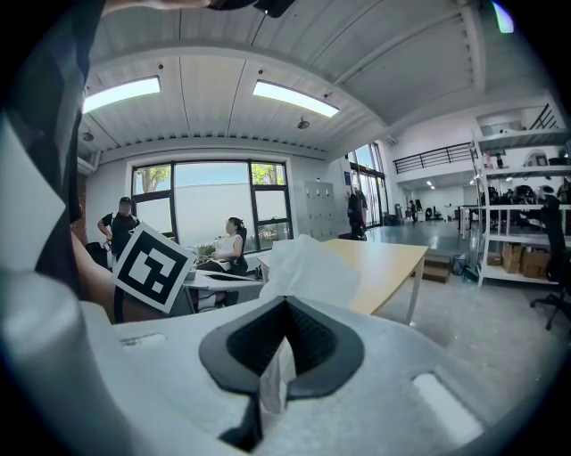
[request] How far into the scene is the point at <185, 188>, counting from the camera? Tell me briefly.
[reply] 7.6 feet from the camera.
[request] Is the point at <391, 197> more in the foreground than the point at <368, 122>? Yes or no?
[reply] No
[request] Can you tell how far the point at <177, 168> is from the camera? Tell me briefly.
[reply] Maybe 7.3 feet.
